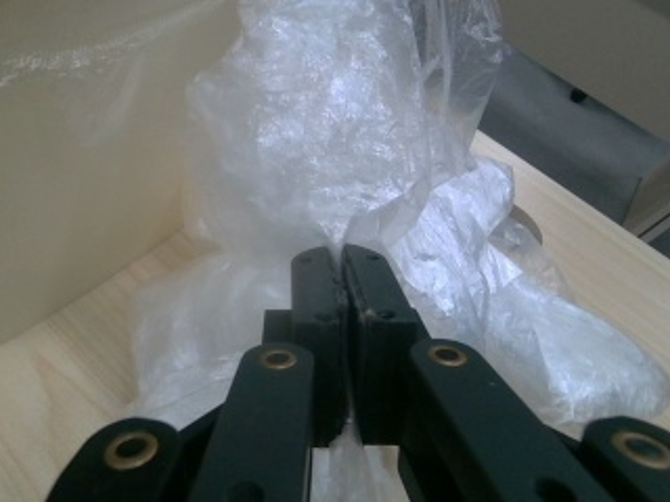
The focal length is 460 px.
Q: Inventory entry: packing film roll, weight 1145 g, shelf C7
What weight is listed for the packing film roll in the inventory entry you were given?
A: The listed weight is 1145 g.
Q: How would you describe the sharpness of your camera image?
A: Slightly soft and grainy
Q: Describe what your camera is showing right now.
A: A black two-fingered gripper points at a crumpled heap of clear plastic wrapping on a light wooden surface, with a cream-coloured panel to the left.
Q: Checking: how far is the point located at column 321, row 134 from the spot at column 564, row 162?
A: Approximately 169.7cm.
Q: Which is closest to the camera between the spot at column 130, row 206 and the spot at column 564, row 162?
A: The spot at column 130, row 206, it seems.
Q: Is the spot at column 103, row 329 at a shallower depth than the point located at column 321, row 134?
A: no
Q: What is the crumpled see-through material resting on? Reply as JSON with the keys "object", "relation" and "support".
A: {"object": "crumpled clear plastic", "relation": "on", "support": "light wooden surface"}
